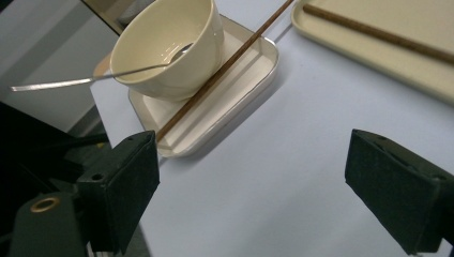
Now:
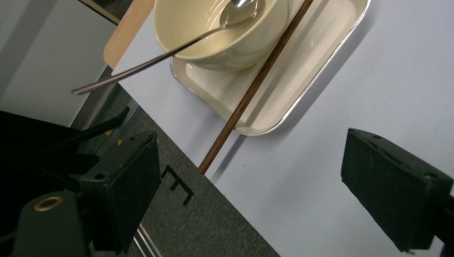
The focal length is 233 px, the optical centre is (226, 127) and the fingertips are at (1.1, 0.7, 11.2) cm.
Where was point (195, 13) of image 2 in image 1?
[148, 50]
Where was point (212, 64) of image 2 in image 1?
[147, 91]
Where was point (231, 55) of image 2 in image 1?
[158, 85]
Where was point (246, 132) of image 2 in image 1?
[167, 154]
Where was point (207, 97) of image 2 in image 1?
[148, 120]
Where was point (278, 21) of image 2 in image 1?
[203, 64]
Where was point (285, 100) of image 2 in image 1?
[203, 131]
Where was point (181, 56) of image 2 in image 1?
[121, 79]
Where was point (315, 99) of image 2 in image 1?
[228, 134]
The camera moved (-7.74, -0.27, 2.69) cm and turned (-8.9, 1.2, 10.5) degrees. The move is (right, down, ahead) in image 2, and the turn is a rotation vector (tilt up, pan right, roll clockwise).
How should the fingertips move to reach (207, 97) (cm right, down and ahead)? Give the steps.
In image 1: (148, 120)
Lens distortion: small
With the camera's turn undone = (148, 120) rotated by (8.9, -1.2, -10.5) degrees = (138, 99)
Parallax in x = 138 − 207 = -69 px
Pixels from centre = 138 − 226 = -88 px
Depth = (focal length × move right − pixels from centre × move ahead) / parallax = (233 × (-7.74) − (-88) × 2.69) / (-69) = (-1803.42 − (-236.72)) / (-69) = -1566.7 / (-69) = 22.7 cm
Right of the camera = (x − centre x) × depth / focal length = (207 − 226) × 22.7 / 233 = -1.9 cm
Down from the camera = (y − centre y) × depth / focal length = (97 − 127) × 22.7 / 233 = -2.9 cm
From the fingertips = (right, down, depth) − fingertips = (-1.9, -2.9, 22.7) − (1.1, 0.7, 11.2) = (-3.0, -3.6, 11.5) cm
Between the fingers? no
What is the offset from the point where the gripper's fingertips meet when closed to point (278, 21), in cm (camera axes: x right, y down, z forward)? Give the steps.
In image 1: (203, 64)
Lens distortion: small
With the camera's turn undone = (203, 64) rotated by (8.9, -1.2, -10.5) degrees = (181, 29)
Parallax in x = 181 − 278 = -97 px
Pixels from centre = 181 − 226 = -45 px
Depth = (focal length × move right − pixels from centre × move ahead) / parallax = (233 × (-7.74) − (-45) × 2.69) / (-97) = (-1803.42 − (-121.05)) / (-97) = -1682.37 / (-97) = 17.3 cm
Right of the camera = (x − centre x) × depth / focal length = (278 − 226) × 17.3 / 233 = 3.9 cm
Down from the camera = (y − centre y) × depth / focal length = (21 − 127) × 17.3 / 233 = -7.9 cm
From the fingertips = (right, down, depth) − fingertips = (3.9, -7.9, 17.3) − (1.1, 0.7, 11.2) = (2.8, -8.6, 6.1) cm
Between the fingers? no
